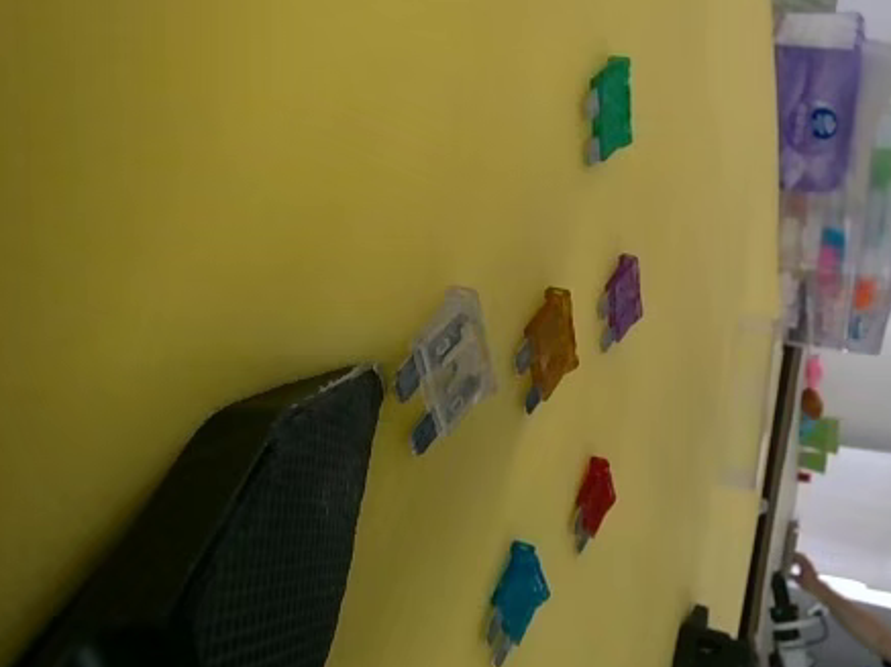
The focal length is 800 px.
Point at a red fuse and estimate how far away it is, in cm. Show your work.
Location: (596, 496)
Edges: (578, 549), (608, 463)
Size in pixels = √((608 − 578)² + (549 − 463)²) = 91 px
Physical size ≈ 2.1 cm
Distance from the camera = focal length × physical size / size in pixels = 800 × 2.1 / 91 = 18.5 cm
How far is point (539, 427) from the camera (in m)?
0.150
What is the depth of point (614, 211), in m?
0.181
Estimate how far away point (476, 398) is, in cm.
11.9
